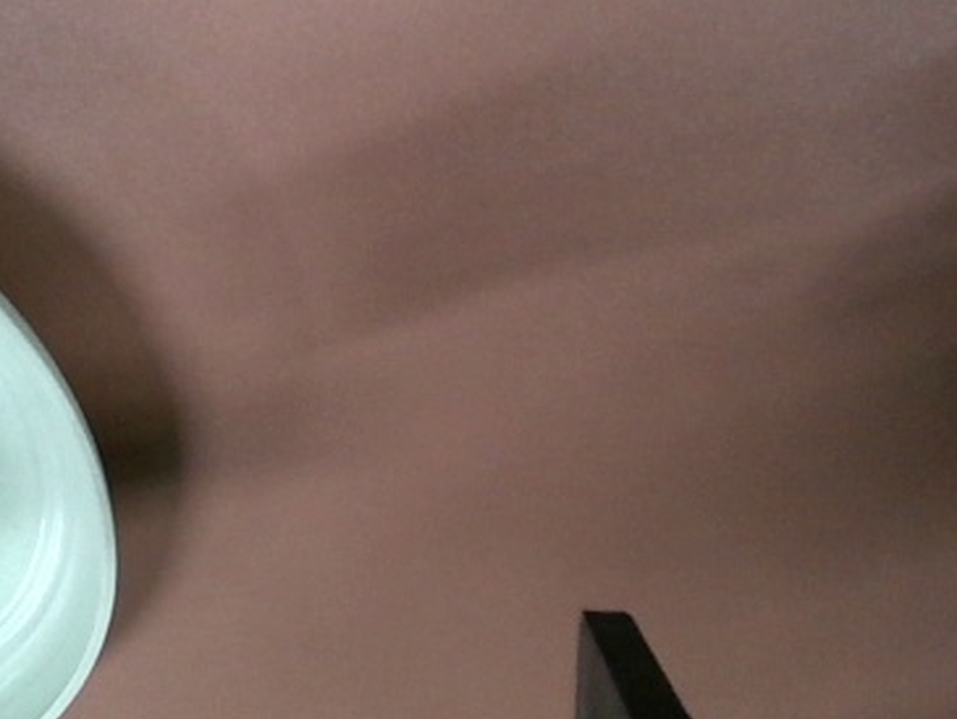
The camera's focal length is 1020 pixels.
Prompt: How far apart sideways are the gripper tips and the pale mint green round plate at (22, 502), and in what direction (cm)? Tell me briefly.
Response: 6.9 centimetres left or so.

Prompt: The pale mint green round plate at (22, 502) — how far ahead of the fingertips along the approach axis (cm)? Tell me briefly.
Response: 8.6 centimetres more.

